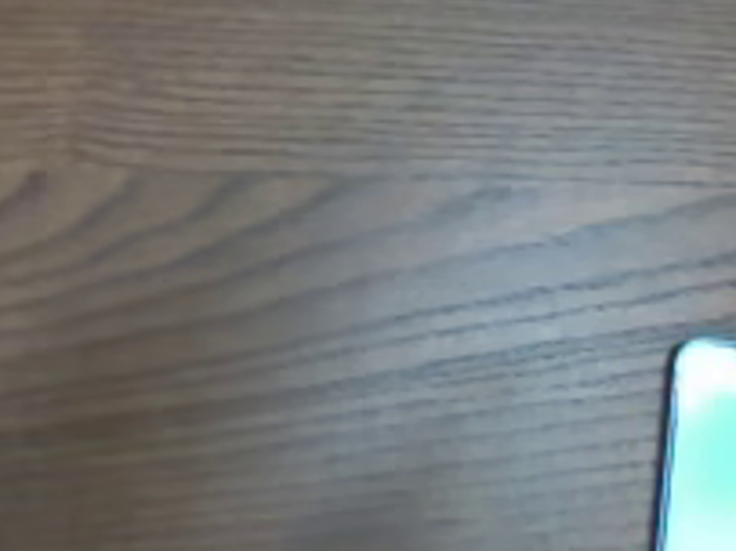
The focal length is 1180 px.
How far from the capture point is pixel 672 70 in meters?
0.394

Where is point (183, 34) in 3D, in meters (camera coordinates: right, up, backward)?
(-0.058, 0.078, -0.390)

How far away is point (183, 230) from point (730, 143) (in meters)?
0.184

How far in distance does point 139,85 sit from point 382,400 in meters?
0.127

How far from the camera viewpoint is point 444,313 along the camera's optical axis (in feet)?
1.249

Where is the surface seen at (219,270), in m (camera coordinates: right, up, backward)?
(-0.045, 0.002, -0.380)

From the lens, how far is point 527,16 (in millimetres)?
395

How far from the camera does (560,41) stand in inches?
15.51

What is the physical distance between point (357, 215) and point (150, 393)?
0.084m

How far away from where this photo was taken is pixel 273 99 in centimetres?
38.8

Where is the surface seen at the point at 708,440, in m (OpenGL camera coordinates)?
(0.110, -0.053, -0.370)

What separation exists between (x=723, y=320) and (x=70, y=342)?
208 millimetres

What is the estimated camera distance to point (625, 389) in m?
0.379

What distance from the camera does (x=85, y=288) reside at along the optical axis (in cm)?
37.7

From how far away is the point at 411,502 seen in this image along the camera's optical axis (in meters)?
0.372

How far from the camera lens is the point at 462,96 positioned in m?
0.390

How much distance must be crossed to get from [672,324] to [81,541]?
196 millimetres
